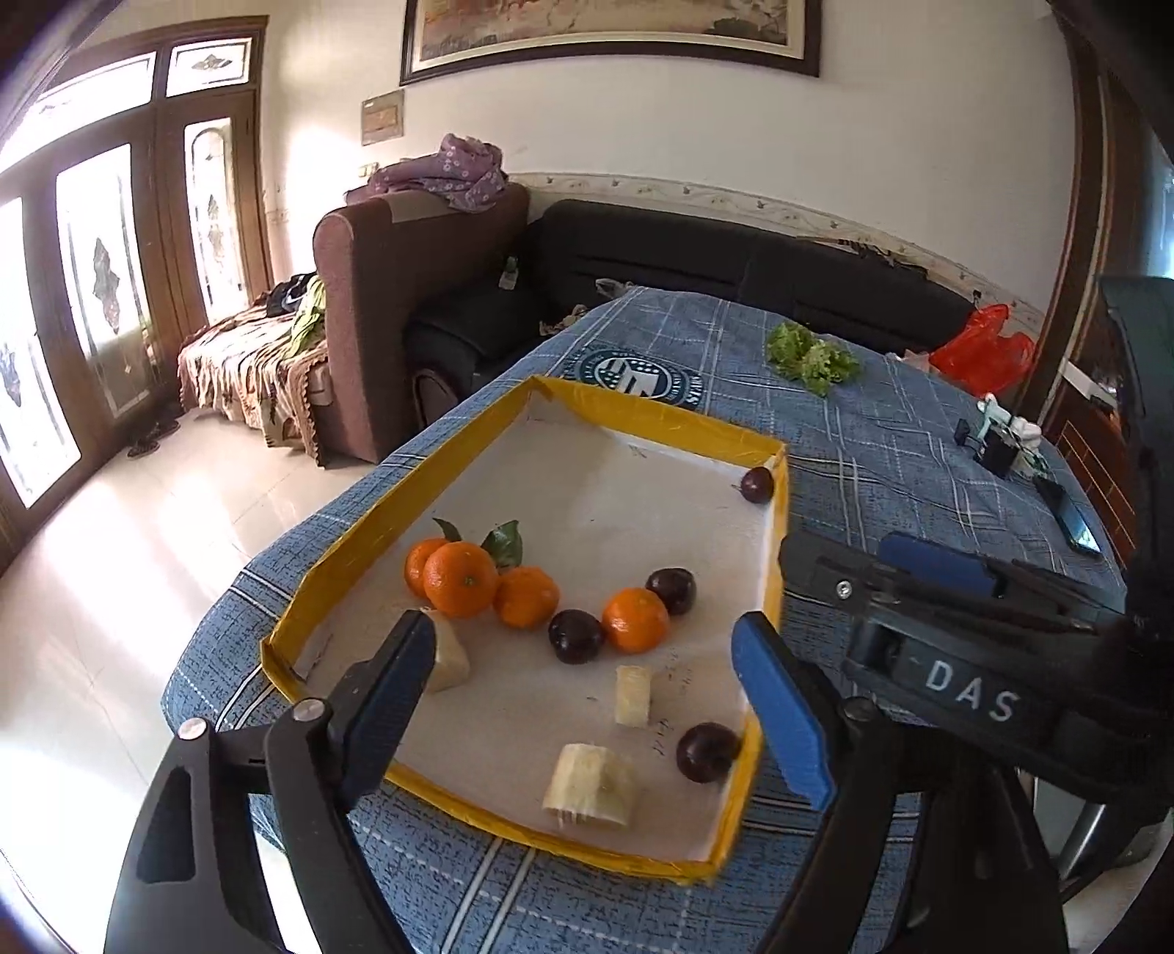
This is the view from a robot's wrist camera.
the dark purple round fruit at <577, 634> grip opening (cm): 2.6
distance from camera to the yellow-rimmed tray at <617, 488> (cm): 33.2
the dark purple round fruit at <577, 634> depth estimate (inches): 8.4
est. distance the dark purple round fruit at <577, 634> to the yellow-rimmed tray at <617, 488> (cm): 14.2
